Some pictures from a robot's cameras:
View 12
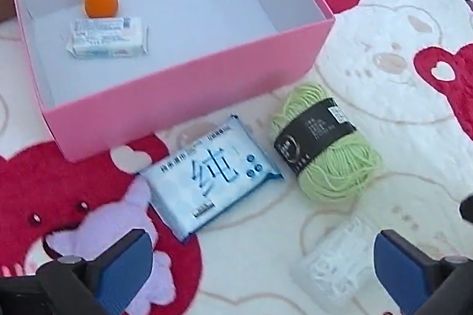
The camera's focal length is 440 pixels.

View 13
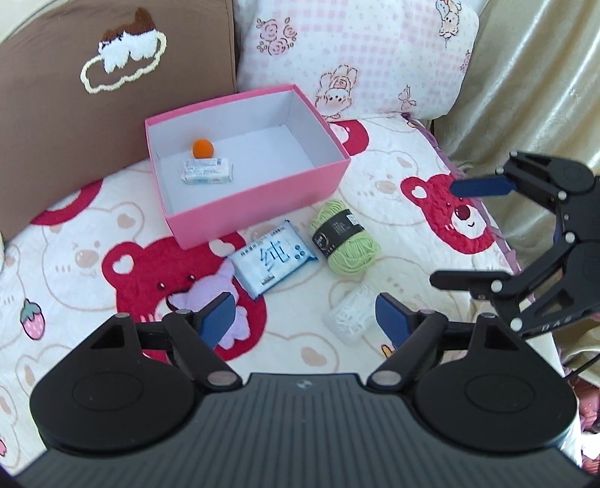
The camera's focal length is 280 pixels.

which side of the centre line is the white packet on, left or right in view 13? left
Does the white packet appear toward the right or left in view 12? left
